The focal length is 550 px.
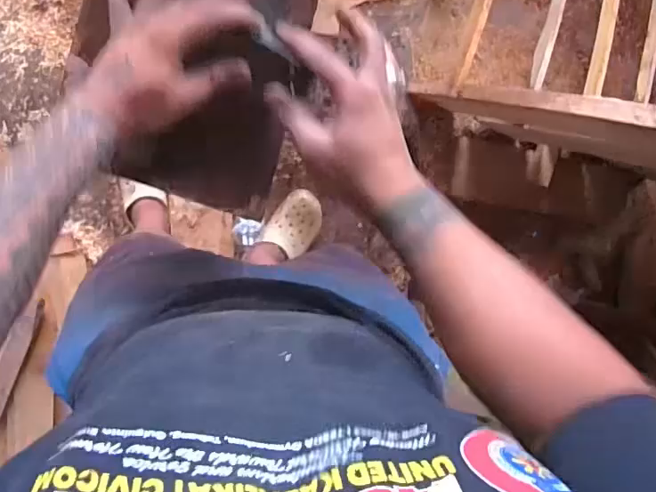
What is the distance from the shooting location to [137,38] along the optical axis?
1.348ft

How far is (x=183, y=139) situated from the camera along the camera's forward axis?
0.48 m

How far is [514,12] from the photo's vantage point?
1.57 m

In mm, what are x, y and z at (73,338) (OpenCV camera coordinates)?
(-307, 119, 617)

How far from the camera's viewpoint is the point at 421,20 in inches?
57.88

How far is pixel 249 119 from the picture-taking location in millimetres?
468

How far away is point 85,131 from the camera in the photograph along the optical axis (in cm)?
39.7

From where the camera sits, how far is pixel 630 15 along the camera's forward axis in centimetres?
175.7

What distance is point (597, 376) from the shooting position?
384 millimetres

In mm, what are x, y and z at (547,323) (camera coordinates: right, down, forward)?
(166, 60, 389)

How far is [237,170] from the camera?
49.5 centimetres
